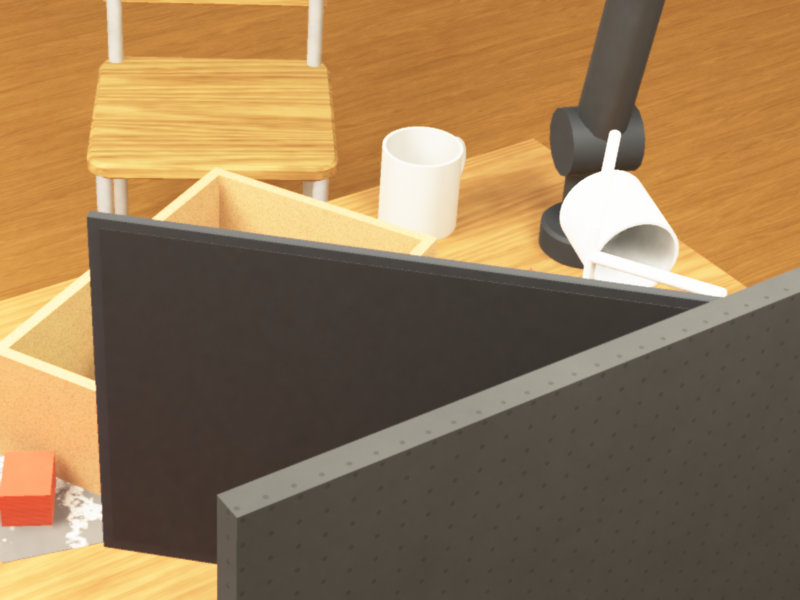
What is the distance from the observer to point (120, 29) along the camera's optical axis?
3265mm

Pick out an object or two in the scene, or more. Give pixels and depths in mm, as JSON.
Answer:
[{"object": "mug", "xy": [420, 185], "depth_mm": 1903}]

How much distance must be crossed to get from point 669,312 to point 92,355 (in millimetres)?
694

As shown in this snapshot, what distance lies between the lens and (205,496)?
1.35m

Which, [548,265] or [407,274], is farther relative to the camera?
[548,265]

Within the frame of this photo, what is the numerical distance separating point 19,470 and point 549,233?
0.67 metres

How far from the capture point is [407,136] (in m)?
1.96

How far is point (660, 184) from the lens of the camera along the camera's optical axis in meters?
3.96

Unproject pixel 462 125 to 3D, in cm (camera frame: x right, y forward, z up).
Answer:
(15.0, 413.1, 41.8)

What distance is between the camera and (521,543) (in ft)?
3.33

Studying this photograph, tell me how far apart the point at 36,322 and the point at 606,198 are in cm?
53.0

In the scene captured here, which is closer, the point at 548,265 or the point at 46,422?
the point at 46,422

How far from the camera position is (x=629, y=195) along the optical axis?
5.236 ft

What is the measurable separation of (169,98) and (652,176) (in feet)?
4.22

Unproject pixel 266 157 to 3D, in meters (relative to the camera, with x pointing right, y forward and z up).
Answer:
(-0.235, 3.040, 0.251)

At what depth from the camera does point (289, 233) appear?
5.909 feet

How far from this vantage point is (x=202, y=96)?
10.532 ft

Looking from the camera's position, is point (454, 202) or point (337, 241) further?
point (454, 202)
